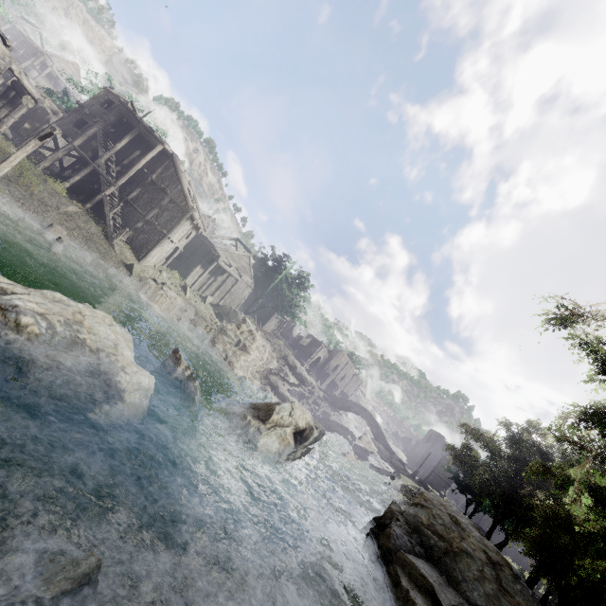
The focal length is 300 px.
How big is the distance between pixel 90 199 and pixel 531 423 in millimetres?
41240

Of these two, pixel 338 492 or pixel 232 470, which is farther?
pixel 338 492

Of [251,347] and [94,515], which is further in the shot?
[251,347]

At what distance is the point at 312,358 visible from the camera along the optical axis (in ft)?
204

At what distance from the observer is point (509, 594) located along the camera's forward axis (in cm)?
1223

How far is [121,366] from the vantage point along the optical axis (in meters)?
10.8

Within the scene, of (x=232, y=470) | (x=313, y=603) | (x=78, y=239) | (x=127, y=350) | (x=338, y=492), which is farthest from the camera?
(x=78, y=239)

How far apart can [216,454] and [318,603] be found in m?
6.80

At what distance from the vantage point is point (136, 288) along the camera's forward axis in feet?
77.3

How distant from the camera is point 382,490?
27.2 m

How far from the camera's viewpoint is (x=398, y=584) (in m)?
11.2

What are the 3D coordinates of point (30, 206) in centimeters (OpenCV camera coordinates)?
(-1715, -606, 1909)

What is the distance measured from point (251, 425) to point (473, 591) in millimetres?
11519

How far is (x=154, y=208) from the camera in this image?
27.4 metres

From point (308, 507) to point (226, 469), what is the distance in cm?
488

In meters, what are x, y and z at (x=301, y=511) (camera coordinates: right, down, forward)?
(-0.07, 9.60, 13.93)

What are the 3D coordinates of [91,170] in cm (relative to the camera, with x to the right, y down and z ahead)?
(-1754, -1095, 2511)

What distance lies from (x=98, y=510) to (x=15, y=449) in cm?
224

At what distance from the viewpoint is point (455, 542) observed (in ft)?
47.5

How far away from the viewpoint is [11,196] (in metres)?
18.2

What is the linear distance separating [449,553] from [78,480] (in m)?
15.9

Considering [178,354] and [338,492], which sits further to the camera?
[338,492]

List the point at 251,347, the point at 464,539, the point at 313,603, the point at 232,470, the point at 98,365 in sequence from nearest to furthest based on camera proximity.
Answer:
the point at 313,603 < the point at 98,365 < the point at 232,470 < the point at 464,539 < the point at 251,347
